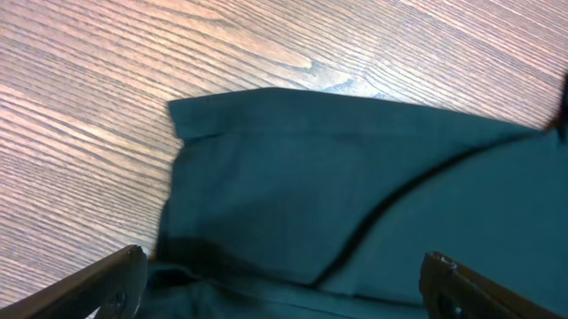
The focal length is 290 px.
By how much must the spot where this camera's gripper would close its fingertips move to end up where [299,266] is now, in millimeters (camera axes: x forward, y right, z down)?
(144, 13, 55)

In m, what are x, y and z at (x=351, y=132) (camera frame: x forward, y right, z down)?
(0.251, 0.058, -0.024)

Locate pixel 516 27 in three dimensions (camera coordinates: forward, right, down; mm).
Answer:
(285, 232, -133)

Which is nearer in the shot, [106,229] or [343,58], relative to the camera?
[106,229]

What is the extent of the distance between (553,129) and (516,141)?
47mm

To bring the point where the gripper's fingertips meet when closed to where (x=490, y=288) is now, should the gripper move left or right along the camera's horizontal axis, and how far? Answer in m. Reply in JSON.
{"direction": "right", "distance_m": 0.050}

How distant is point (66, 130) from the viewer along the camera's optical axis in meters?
0.22

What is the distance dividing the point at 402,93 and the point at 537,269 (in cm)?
21.6

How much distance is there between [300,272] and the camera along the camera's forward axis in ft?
0.79

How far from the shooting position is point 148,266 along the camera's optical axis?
8.50 inches

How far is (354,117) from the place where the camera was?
0.25 meters

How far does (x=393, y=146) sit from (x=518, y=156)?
0.424ft

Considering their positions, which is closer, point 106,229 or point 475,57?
point 106,229

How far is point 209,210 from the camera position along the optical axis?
9.01 inches

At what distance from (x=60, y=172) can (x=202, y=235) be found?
11.7 cm

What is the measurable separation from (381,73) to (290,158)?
114 millimetres

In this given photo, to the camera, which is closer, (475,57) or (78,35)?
(78,35)

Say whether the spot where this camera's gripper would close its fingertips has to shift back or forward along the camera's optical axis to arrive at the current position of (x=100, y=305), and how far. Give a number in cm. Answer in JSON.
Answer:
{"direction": "back", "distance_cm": 2.2}

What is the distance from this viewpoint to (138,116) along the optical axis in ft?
0.75

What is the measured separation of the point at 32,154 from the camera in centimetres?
21.5

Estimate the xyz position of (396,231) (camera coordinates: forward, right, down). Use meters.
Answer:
(0.256, 0.099, 0.064)

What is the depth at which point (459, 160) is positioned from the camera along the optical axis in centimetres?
26.8

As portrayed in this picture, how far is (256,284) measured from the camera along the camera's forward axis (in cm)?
23.2

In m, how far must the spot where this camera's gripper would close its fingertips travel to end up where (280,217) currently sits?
0.14

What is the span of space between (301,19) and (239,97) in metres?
0.09
